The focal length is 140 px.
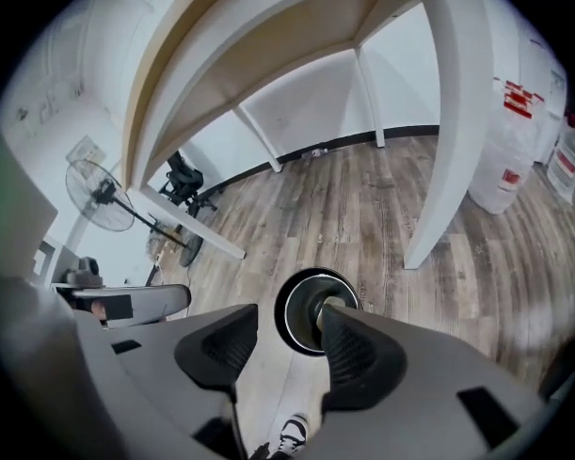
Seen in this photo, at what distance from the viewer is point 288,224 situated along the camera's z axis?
91.2 cm

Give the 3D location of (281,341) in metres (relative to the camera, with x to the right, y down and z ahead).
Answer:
(-0.025, 0.492, 0.536)

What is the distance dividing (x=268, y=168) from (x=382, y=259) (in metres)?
1.460

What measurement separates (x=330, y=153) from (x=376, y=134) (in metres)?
0.410

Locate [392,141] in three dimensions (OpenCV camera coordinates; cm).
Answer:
(82.3, -70.1, 87.7)

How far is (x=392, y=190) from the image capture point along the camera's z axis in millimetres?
672

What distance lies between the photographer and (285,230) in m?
0.895

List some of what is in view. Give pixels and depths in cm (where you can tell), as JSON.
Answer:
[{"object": "container", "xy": [334, 300]}, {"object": "bin", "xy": [290, 312], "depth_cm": 37.3}]

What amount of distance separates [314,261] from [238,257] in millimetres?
523

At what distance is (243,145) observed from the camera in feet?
4.585

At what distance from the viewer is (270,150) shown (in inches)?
53.56

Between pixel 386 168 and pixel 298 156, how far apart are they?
835 mm

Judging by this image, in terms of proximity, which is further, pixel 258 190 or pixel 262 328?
pixel 258 190

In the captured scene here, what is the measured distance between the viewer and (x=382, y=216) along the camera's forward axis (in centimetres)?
62.8

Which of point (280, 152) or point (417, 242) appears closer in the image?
point (417, 242)

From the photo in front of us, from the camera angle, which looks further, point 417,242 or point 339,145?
point 339,145

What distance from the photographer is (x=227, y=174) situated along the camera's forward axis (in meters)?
1.813

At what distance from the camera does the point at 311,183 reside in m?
1.030
